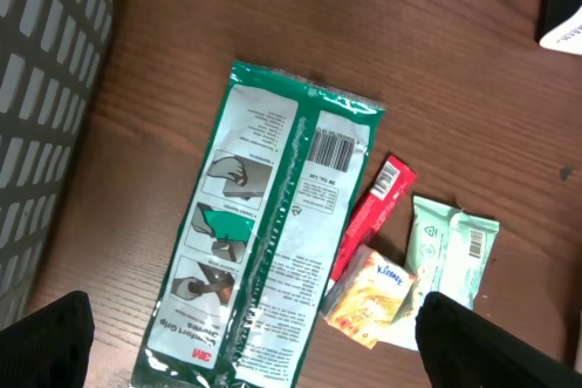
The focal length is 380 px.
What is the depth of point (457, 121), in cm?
35.8
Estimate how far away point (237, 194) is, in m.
0.322
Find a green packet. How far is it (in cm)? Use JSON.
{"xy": [228, 333], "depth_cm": 31.9}
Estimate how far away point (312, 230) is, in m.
0.324
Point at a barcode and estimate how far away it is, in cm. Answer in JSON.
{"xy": [333, 147], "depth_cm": 32.8}
